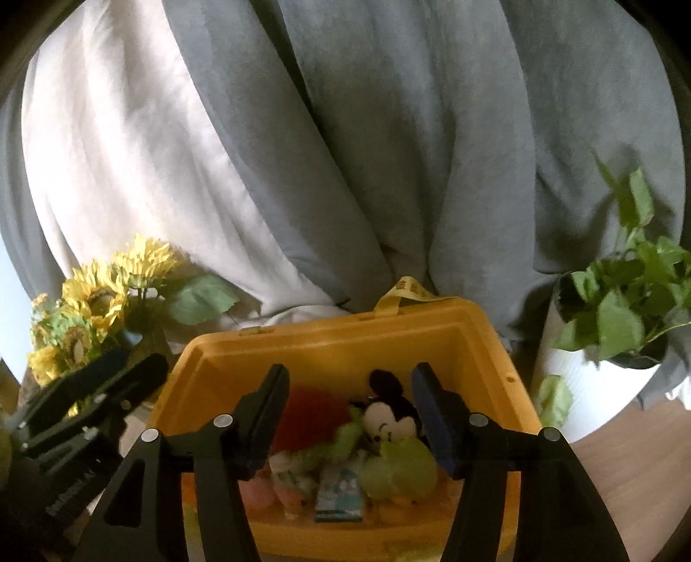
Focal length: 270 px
How far apart, point to point, are the surface at <217, 242> and the surface at <295, 403> in inches? Answer in a sentence.
The distance is about 8.0 inches.
Say whether the surface at <466, 189> is located less than 10 inches from the camera that shot this. Write 1 for yes and 0 for no.
1
Along the viewing direction, how far away is the surface at <472, 247> in inches? Tell me briefly.
Depth: 8.9 inches.
Camera-to-surface at <295, 403> range in inches? Answer in a sentence.
It's 9.0 inches away.
Report the depth value at the surface at <217, 242>. Give it in inches. Tell me briefly.
11.3 inches or so.
which of the surface at <242, 454> and the surface at <401, 209> does the camera see from farther away
Answer in a sentence.
The surface at <401, 209> is deeper.
